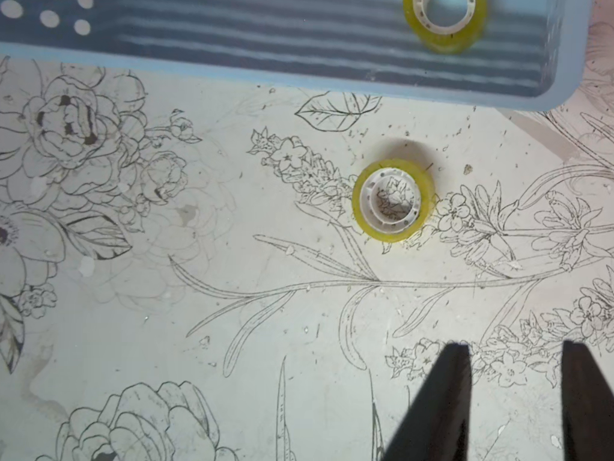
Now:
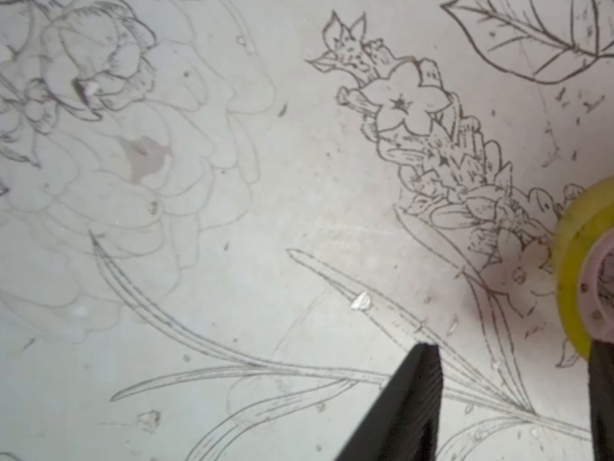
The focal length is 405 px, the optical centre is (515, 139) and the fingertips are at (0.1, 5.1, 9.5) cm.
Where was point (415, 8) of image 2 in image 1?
[285, 118]
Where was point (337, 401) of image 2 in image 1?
[289, 303]
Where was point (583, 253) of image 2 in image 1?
[358, 196]
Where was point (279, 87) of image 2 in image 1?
[237, 166]
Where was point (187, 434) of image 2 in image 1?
[223, 344]
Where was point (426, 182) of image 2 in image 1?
[305, 187]
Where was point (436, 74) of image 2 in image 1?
[299, 141]
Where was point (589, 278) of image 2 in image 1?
[369, 207]
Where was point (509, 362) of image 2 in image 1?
[361, 258]
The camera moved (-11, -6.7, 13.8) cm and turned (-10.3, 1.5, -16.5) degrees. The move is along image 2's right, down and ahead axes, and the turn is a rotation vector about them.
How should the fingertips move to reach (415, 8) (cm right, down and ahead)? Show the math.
Same point in image 1: (285, 118)
Lens distortion: small
With the camera's turn undone = (285, 118) rotated by (10.3, -1.5, 16.5) degrees = (288, -27)
Disparity in x = 288 - 415 = -127 px
Pixels from centre = 288 - 515 = -227 px
Depth = (focal length × move right - pixels from centre × move ahead) / disparity = (405 × (-11) - (-227) × 13.8) / (-127) = (-4455 - (-3132.6)) / (-127) = -1322.4 / (-127) = 10.4 cm
Right of the camera ≈ -2.6 cm
Down from the camera ≈ -3.2 cm
From the fingertips = (right, down, depth) - fingertips = (-2.6, -3.2, 10.4) - (0.1, 5.1, 9.5) = (-2.7, -8.3, 0.9) cm
Between the fingers? no
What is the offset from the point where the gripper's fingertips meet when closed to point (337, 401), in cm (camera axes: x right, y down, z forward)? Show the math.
Same point in image 1: (289, 303)
Lens distortion: small
With the camera's turn undone = (289, 303) rotated by (10.3, -1.5, 16.5) degrees = (258, 157)
Disparity in y = 157 - 401 = -244 px
Pixels from centre = 157 - 139 = 18 px
Depth = (focal length × move down - pixels from centre × move ahead) / disparity = (405 × (-6.7) - 18 × 13.8) / (-244) = (-2713.5 - 248.4) / (-244) = -2961.9 / (-244) = 12.1 cm
Right of the camera ≈ -5.3 cm
Down from the camera ≈ 7.3 cm
From the fingertips = (right, down, depth) - fingertips = (-5.3, 7.3, 12.1) - (0.1, 5.1, 9.5) = (-5.4, 2.2, 2.6) cm
Between the fingers? no
